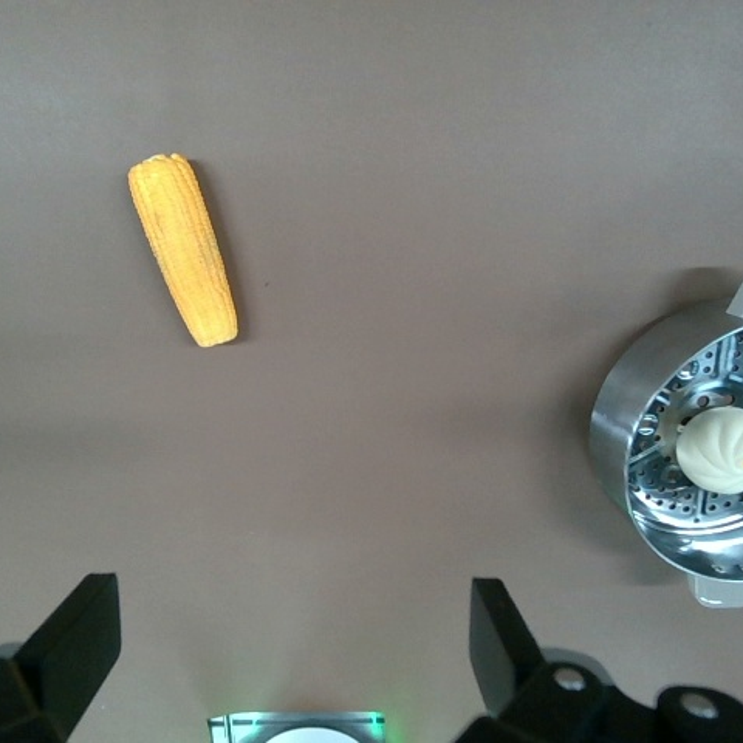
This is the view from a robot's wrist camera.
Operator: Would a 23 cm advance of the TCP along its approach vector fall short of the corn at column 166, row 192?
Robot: Yes.
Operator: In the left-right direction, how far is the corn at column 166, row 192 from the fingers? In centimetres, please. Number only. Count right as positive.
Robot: -11.8
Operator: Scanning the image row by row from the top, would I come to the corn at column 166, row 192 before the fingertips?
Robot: Yes.
